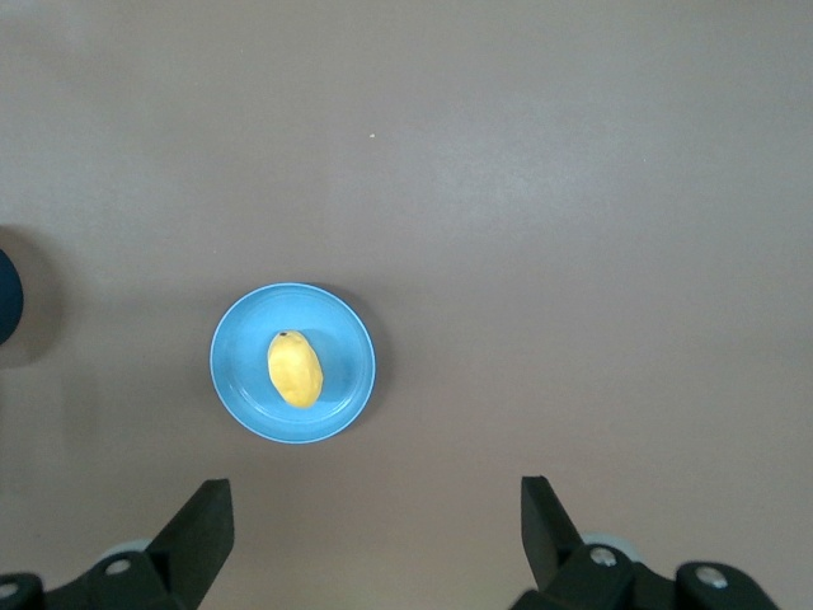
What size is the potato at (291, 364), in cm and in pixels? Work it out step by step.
Actual size ≈ 8.7 cm
Edge pixels: (278, 334), (310, 405)
Size in pixels = √((310 - 278)² + (405 - 334)²) = 78 px
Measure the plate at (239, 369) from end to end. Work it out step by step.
Actual size ≈ 19.8 cm
Edge pixels: (210, 364), (375, 364)
Size in pixels = 375 - 210 = 165 px
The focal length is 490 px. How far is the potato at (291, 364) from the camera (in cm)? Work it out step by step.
Depth = focal length × actual size / size in pixels = 490 × 8.7 / 78 = 54.7 cm
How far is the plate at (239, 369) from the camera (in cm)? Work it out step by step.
Depth = focal length × actual size / size in pixels = 490 × 19.8 / 165 = 58.8 cm
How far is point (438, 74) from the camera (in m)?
0.55
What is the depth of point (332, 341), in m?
0.59
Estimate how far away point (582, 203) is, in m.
0.56
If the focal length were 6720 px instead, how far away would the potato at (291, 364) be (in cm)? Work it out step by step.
Depth = focal length × actual size / size in pixels = 6720 × 8.7 / 78 = 749.5 cm
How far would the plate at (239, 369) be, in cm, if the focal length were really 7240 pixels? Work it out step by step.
Depth = focal length × actual size / size in pixels = 7240 × 19.8 / 165 = 868.8 cm
